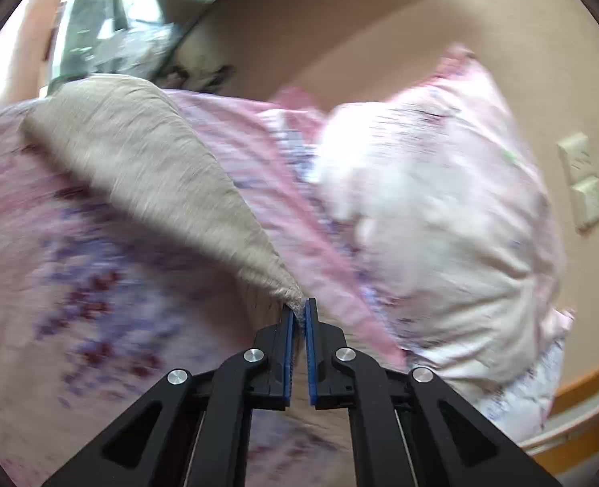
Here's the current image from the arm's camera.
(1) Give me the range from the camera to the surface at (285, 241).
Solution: 240 mm
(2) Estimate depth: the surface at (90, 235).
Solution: 103 mm
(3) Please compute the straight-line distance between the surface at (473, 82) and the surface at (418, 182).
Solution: 213 mm
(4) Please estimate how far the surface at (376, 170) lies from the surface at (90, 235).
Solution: 266 mm
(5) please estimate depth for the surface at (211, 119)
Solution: 217 mm
